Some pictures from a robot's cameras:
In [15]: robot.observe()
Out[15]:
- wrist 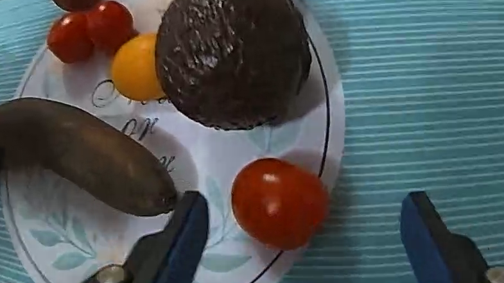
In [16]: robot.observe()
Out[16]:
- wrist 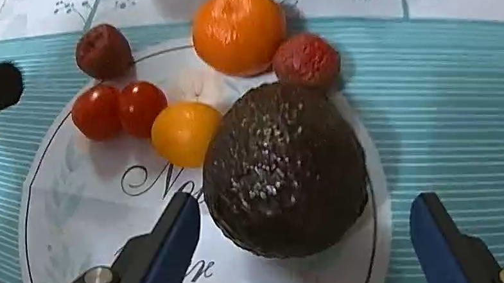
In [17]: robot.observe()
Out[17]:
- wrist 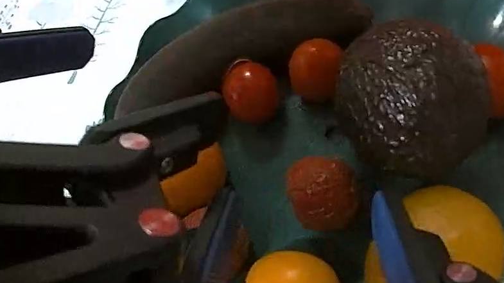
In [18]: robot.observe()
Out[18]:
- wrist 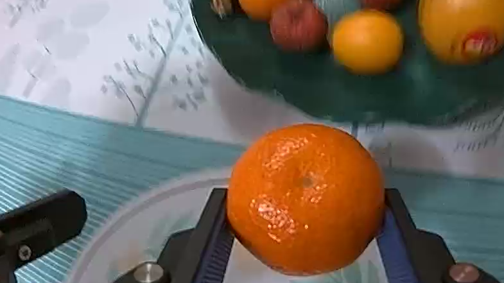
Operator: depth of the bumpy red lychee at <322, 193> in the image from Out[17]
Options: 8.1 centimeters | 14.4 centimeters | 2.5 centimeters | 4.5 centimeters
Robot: 14.4 centimeters
